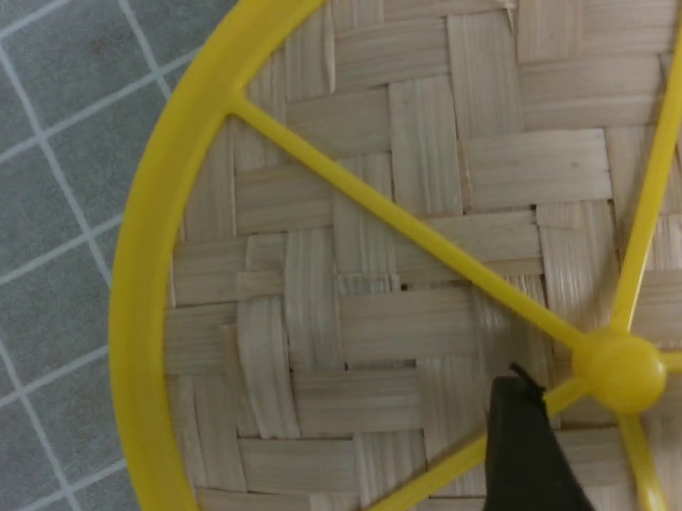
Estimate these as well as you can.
**Please report the distance between the lens and the spot at (534, 449). Give it in inches. Format: JSON**
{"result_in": 3.5}

**I want to know how far the spot at (519, 447) is from the camera. Give it in inches. Format: JSON**
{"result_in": 3.6}

**How far does the camera sit from the spot at (542, 470), in inches? Format: JSON**
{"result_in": 3.4}

**Check whether the distance from the camera to the spot at (555, 475) is below 1.9 in. Format: JSON**
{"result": false}

